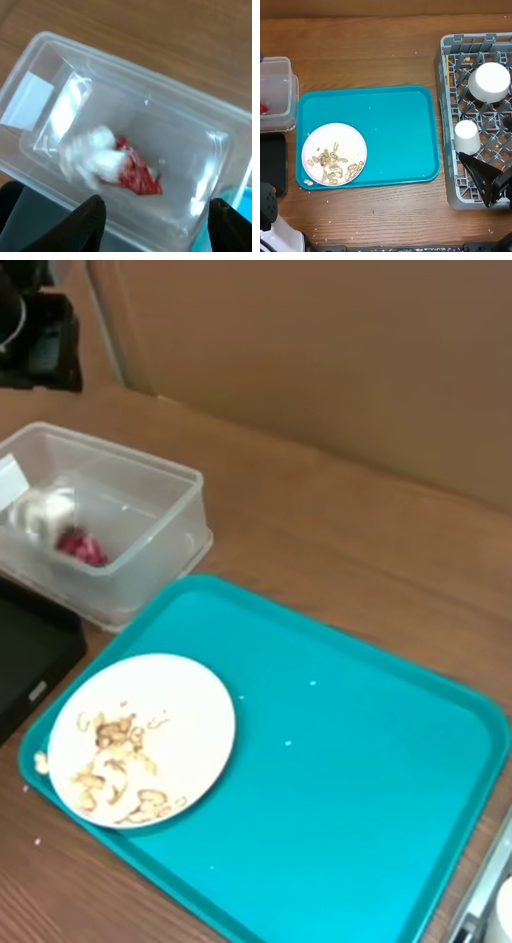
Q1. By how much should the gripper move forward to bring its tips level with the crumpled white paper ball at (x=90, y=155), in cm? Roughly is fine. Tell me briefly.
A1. Roughly 19 centimetres.

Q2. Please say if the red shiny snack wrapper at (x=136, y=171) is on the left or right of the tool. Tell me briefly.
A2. Left for the red shiny snack wrapper at (x=136, y=171).

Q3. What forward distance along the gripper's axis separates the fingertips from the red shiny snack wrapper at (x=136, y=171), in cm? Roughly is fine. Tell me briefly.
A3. Around 20 centimetres to go.

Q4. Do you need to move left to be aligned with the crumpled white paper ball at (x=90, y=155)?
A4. Yes

